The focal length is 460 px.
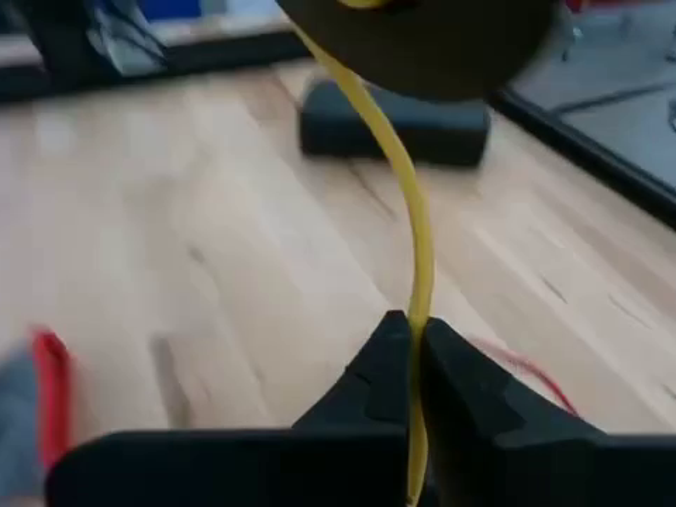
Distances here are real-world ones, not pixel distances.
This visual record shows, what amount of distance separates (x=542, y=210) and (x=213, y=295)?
0.244 m

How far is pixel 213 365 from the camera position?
0.242m

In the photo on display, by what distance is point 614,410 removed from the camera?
0.715 feet

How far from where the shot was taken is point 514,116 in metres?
0.431

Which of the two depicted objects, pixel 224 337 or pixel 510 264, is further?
pixel 510 264

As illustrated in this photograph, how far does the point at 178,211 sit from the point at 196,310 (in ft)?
0.320

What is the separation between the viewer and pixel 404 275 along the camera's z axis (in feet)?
0.944

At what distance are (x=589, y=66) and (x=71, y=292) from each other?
2.949 metres

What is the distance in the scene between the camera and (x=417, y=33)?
0.271 ft

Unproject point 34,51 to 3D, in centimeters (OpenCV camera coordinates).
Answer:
(-31.1, -20.8, 48.9)

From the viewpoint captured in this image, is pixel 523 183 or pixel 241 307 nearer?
pixel 241 307

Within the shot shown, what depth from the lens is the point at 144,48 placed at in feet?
1.552

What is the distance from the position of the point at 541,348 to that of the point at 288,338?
0.141 meters

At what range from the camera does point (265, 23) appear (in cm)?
60.5

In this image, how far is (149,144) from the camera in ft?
1.320

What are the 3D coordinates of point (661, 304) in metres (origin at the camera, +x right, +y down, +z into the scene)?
(0.202, 0.032, 0.268)

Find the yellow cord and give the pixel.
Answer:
[420,241]

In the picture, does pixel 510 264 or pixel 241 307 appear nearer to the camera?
pixel 241 307
